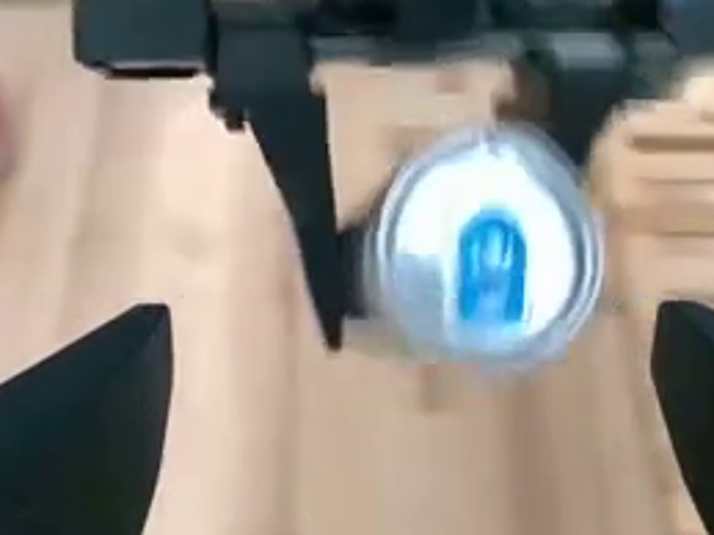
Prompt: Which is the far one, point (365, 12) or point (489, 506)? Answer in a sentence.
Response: My answer is point (489, 506).

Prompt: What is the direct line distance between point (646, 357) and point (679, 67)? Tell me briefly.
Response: Best guess: 152 mm.

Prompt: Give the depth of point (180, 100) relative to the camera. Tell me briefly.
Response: About 606 mm.

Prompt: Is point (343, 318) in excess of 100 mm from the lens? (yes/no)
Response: Yes

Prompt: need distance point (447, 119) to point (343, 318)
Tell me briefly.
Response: Around 390 mm, point to point.

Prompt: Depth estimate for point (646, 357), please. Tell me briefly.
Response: Close to 353 mm.

